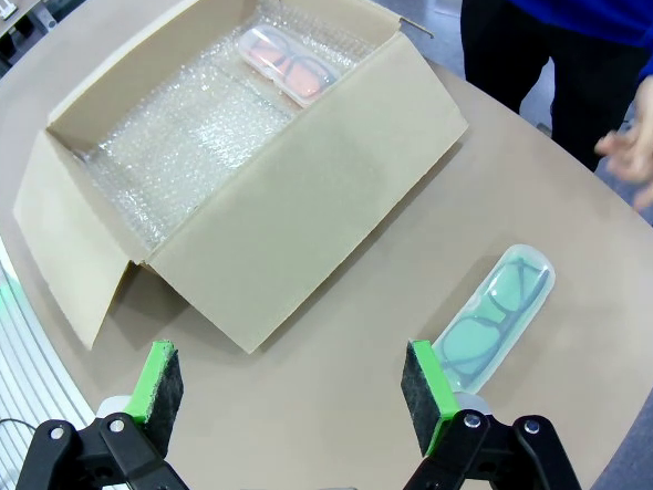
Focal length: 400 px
**Question:** Estimate the real-world distance between the spot at pixel 400,273 and the spot at pixel 350,476. In millimetres, please. A rough figure will do. Don't use digits.
**Answer:** two hundred two millimetres

**Question:** Give me the depth of the spot at pixel 588,393. In millimetres, please. A rough figure will do. Don't use digits.
**Answer:** three hundred twenty-four millimetres

**Question:** What is the depth value of the spot at pixel 350,476? In millimetres, please. A rough figure will do. Don't use digits.
**Answer:** three hundred twenty-nine millimetres

**Question:** checking depth order, the spot at pixel 574,345 or the spot at pixel 460,188 nearer the camera?
**Answer:** the spot at pixel 574,345

**Question:** How far off is the spot at pixel 426,154 from whoever took this picture? In millimetres, please. A rough figure will do. Don't use digits.
**Answer:** three hundred ninety-five millimetres

